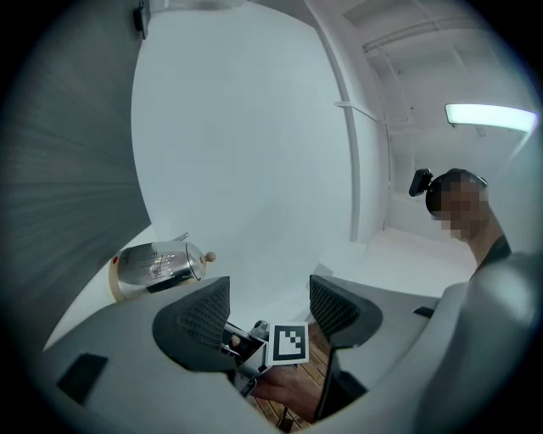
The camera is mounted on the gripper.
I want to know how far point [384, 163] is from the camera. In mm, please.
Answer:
1222 millimeters
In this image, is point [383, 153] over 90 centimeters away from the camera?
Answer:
yep
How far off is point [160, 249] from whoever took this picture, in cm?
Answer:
19.7 centimeters
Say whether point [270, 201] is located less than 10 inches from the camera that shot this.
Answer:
nope
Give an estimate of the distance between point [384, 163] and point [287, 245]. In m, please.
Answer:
1.638 meters
